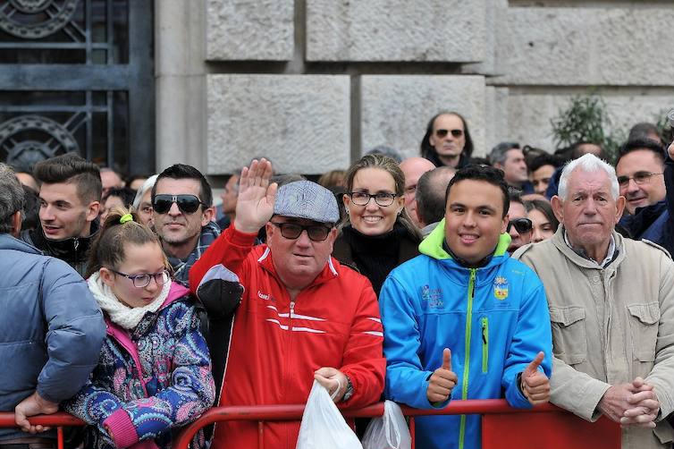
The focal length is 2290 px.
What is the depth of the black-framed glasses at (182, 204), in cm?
904.7
